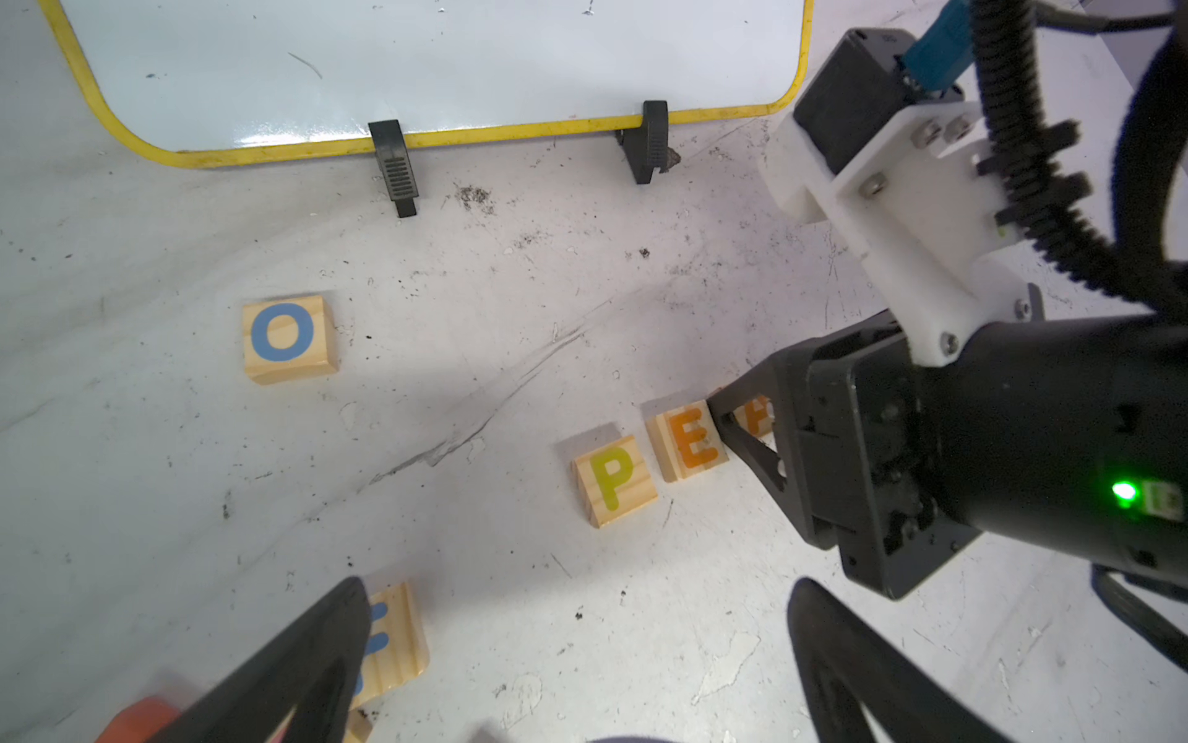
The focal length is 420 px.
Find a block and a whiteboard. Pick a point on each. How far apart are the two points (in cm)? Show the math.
Block: at (291, 326), depth ~ 17.4 cm
Whiteboard: at (245, 75), depth ~ 17.5 cm
Gap in the image plane ~ 10.1 cm
Depth gap = 17.5 - 17.4 = 0.1 cm
Straight-line distance = sqrt(gap in the image plane**2 + depth gap**2) = sqrt(10.1**2 + 0.1**2) = 10.1 cm
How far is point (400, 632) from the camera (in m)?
0.151
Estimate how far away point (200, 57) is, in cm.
16.9
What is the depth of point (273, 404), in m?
0.177
